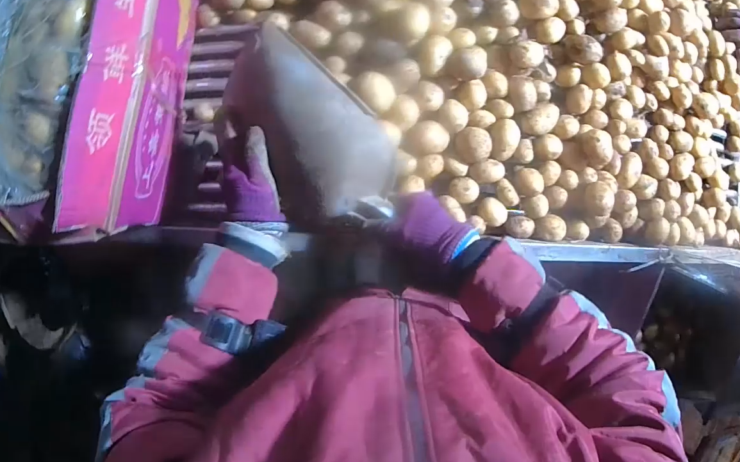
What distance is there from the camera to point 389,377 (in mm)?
240

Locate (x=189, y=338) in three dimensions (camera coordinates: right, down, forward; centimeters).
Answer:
(-17.7, 10.4, 34.8)

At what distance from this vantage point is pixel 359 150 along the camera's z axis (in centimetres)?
40.2

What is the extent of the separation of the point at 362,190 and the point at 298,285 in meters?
0.857

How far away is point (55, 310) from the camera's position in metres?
1.137

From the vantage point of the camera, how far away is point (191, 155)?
533mm

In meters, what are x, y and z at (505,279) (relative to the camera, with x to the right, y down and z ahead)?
(0.128, 0.046, 0.357)

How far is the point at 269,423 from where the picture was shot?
210 mm

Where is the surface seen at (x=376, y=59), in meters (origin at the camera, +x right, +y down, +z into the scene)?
(0.006, -0.229, 0.492)

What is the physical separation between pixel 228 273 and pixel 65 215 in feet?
0.582

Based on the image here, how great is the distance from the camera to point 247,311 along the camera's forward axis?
1.245 ft

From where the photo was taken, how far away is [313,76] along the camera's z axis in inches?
14.70

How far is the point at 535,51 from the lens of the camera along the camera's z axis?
0.468 metres

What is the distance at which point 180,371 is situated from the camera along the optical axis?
319 millimetres
